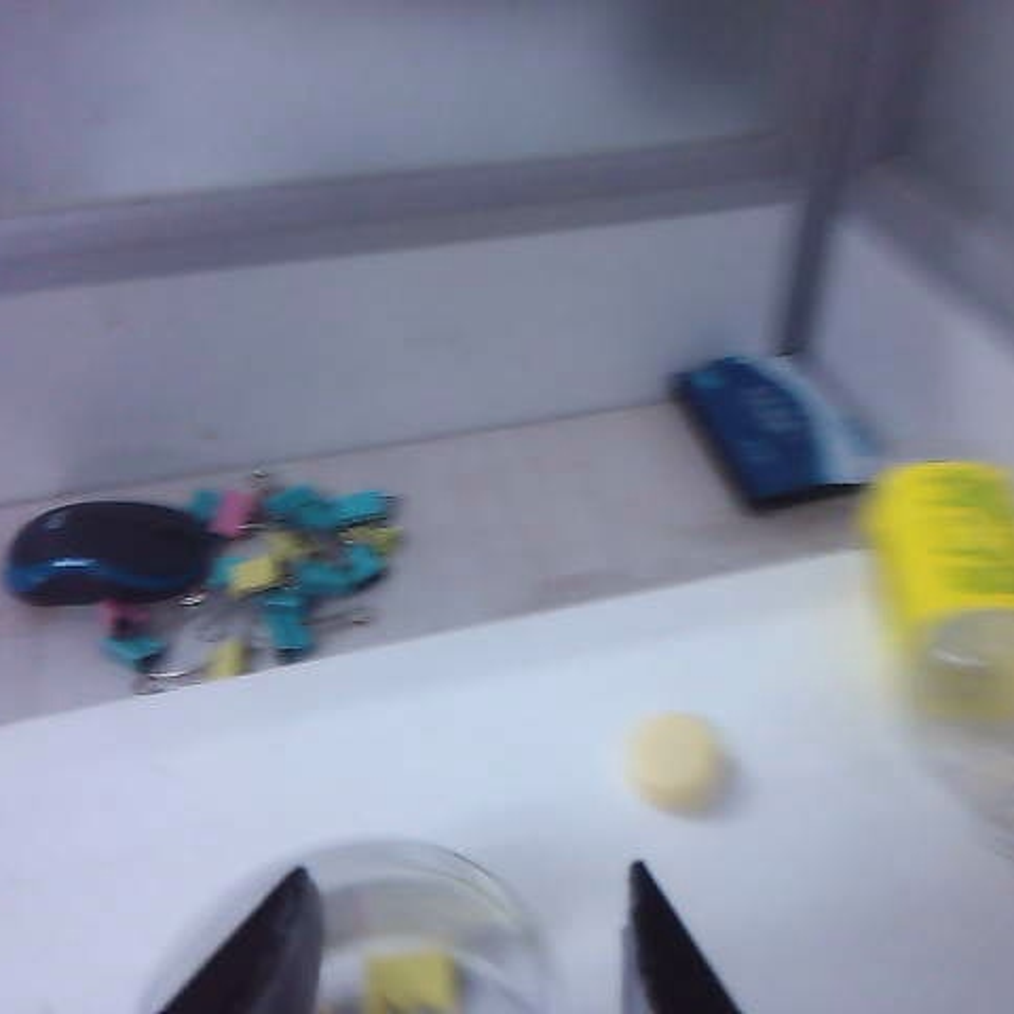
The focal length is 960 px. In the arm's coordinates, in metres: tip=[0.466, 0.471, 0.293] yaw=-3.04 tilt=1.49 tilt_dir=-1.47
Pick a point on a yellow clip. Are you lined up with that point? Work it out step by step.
Yellow clip: pixel (417, 981)
Going straight down, the gripper lands: below the image
Offset right in the image: about -0.032 m
Offset up in the image: about 0.092 m
Image right, in the arm's axes = (cos(yaw), sin(yaw)) = (cos(-3.04), sin(-3.04)) = (-0.995, -0.101)
Image up, in the arm's axes = (-sin(yaw), cos(yaw)) = (0.101, -0.995)
Move = offset right * image right + offset up * image up = -0.032 * (-0.995, -0.101) + 0.092 * (0.101, -0.995) = (0.041, -0.088) m
New position = tip + move = (0.466, 0.471) + (0.041, -0.088) = (0.507, 0.383) m
Distance to move = sqrt(0.041^2 + (-0.088)^2) = 0.097 m
Lined up (within 0.02 m)? 0.097 >= 0.02, so no
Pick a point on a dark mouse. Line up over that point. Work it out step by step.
Dark mouse: pixel (98, 550)
Going straight down, the gripper lands: below the image
Offset right in the image: about -0.225 m
Offset up in the image: about 0.313 m
Image right, in the arm's axes = (cos(yaw), sin(yaw)) = (cos(-3.04), sin(-3.04)) = (-0.995, -0.101)
Image up, in the arm's axes = (-sin(yaw), cos(yaw)) = (0.101, -0.995)
Move = offset right * image right + offset up * image up = -0.225 * (-0.995, -0.101) + 0.313 * (0.101, -0.995) = (0.255, -0.289) m
New position = tip + move = (0.466, 0.471) + (0.255, -0.289) = (0.721, 0.182) m
Distance to move = sqrt(0.255^2 + (-0.289)^2) = 0.385 m
Lined up before the move (within 0.02 m)? 0.385 >= 0.02, so no
